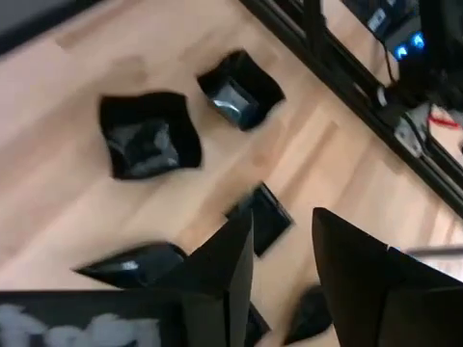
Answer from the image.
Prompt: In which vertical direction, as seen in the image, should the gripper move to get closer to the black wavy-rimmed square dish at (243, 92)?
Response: Up.

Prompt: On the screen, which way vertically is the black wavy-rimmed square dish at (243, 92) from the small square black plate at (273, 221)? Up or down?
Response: Up.

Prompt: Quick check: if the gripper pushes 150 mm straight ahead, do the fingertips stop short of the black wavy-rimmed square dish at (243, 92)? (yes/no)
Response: Yes.

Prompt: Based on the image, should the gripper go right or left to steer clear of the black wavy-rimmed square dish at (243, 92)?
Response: Right.

